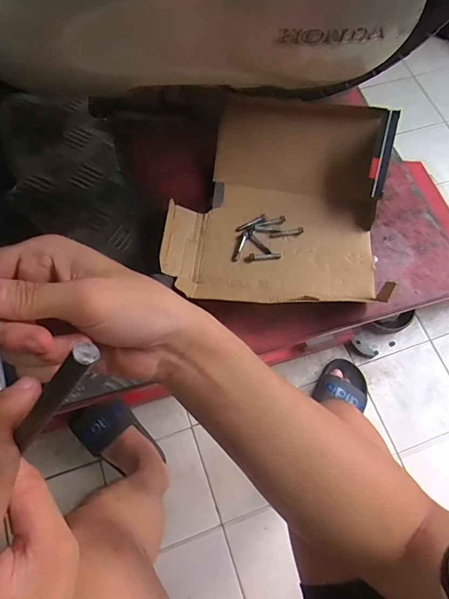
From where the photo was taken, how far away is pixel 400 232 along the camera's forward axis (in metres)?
0.54

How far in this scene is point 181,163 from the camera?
0.56m

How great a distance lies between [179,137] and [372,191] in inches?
10.13

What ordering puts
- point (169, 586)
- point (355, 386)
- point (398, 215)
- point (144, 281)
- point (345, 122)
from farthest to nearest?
1. point (355, 386)
2. point (169, 586)
3. point (398, 215)
4. point (345, 122)
5. point (144, 281)

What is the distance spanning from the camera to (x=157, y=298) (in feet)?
0.78

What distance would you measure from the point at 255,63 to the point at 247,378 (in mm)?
233

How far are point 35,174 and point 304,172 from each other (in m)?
0.36

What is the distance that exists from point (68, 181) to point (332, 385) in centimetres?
63.4

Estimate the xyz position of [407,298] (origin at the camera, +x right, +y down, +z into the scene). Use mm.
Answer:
(219, -1, 501)

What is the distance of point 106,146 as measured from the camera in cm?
58.6

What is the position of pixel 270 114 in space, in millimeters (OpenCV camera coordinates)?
(58, -233, 527)

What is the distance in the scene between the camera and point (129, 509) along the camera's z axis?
18.53 inches

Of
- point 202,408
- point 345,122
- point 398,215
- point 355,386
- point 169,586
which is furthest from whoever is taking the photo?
point 355,386

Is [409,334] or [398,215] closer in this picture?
[398,215]

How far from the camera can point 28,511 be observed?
181 millimetres

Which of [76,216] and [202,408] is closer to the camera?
[202,408]

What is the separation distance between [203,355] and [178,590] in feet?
2.35

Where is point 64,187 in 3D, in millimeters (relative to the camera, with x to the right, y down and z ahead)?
(-212, -148, 552)

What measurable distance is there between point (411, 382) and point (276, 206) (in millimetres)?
605

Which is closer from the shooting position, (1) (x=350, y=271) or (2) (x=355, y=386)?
(1) (x=350, y=271)

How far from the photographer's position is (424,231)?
1.775 ft

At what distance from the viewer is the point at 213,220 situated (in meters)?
0.54

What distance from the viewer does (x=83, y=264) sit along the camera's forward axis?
0.23 m
